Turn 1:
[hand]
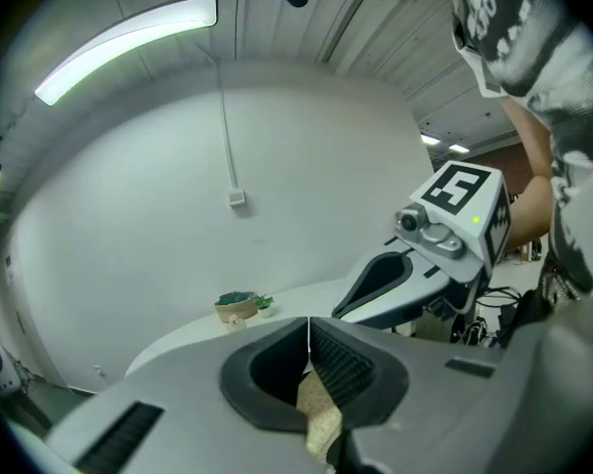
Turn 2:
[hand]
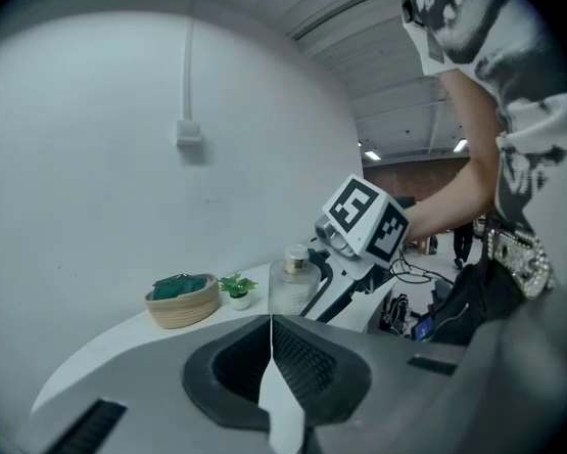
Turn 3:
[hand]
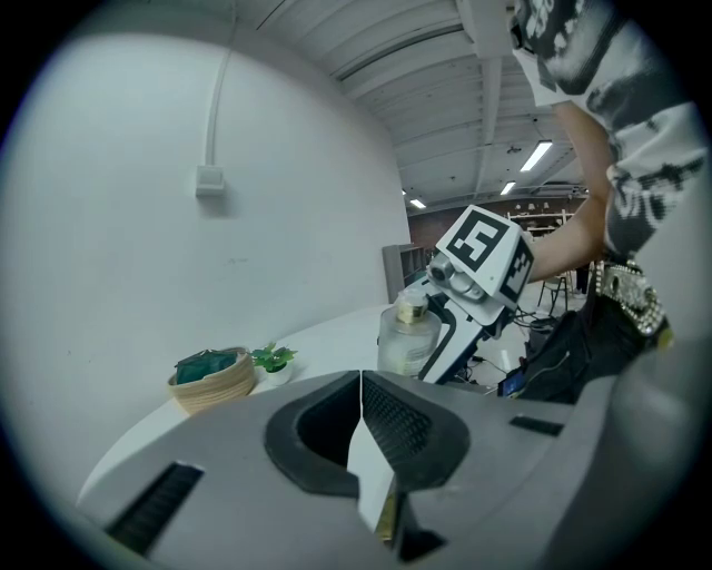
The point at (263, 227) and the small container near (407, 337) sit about 63.9 cm from each other.
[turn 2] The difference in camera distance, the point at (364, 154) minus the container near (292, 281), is 439.5 cm.
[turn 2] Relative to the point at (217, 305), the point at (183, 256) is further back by 9.9 cm.
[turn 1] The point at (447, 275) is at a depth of 8.4 cm.
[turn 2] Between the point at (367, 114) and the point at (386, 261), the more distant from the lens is the point at (367, 114).
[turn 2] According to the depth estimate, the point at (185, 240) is 49.9 cm from the camera.
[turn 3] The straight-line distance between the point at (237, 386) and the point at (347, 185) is 115.7 cm.
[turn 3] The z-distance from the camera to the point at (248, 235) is 52.6 cm.
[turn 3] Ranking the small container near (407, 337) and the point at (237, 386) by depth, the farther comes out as the point at (237, 386).
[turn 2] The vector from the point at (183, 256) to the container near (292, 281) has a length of 49.6 cm.
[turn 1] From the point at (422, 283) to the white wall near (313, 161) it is 103.2 cm.
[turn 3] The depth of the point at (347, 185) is 101.3 cm.
